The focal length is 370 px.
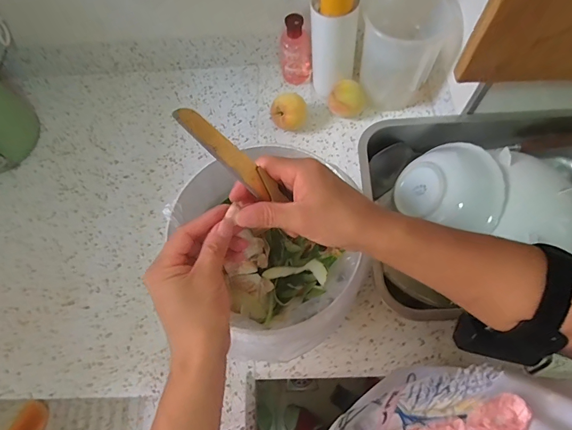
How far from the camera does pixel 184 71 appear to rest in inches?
29.16

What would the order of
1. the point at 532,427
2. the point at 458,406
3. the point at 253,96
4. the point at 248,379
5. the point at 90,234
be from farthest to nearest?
the point at 253,96 → the point at 90,234 → the point at 248,379 → the point at 458,406 → the point at 532,427

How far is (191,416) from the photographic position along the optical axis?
26.2 centimetres

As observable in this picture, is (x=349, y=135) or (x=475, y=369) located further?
(x=349, y=135)

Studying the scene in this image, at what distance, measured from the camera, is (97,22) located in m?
0.652

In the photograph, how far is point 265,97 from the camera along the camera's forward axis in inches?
27.68

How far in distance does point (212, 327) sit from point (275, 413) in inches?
39.86

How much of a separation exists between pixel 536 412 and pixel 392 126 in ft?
1.346

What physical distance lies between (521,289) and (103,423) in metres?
0.625

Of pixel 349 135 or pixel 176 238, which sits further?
pixel 349 135

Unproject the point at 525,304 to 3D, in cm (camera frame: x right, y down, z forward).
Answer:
(18.3, 6.9, 28.0)

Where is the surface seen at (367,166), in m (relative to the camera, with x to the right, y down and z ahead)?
(0.118, -0.070, 0.532)

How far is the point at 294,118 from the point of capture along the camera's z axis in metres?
0.621

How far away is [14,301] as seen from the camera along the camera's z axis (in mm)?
576

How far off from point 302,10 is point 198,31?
19.4 centimetres

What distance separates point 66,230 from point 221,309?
0.463 m

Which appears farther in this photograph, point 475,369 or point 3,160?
point 3,160

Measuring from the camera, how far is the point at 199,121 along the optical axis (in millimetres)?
258

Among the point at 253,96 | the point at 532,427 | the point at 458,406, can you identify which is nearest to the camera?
the point at 532,427

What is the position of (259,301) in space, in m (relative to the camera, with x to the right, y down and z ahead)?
(-0.038, 0.120, 0.512)

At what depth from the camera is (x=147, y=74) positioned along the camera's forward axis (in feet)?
2.423

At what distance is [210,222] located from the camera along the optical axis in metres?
0.306

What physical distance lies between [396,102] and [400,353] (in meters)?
0.427
